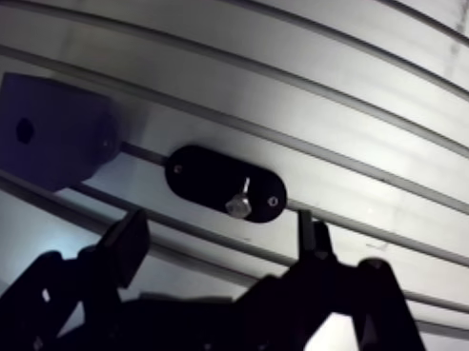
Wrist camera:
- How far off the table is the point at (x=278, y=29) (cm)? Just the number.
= 0.0
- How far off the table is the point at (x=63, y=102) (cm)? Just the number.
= 7.0
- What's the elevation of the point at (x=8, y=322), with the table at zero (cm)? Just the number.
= 22.4
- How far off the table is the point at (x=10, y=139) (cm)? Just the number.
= 7.1
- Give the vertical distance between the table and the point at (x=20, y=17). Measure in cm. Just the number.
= 0.0
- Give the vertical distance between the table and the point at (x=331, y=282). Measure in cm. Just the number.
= 19.3
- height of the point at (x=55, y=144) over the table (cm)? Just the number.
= 7.0
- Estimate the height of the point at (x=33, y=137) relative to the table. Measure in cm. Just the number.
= 7.1
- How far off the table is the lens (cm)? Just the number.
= 30.3
